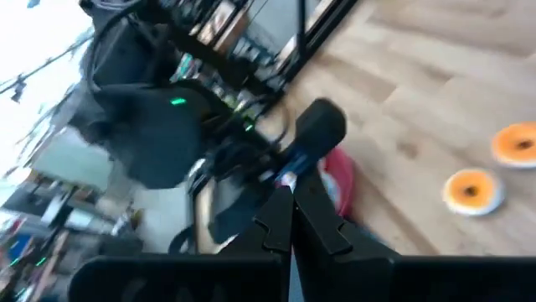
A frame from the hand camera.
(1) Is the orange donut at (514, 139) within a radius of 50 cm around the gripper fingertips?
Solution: Yes.
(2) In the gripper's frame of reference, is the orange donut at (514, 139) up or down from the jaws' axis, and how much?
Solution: 2.4 cm down.
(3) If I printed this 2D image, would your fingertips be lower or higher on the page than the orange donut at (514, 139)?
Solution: Lower.
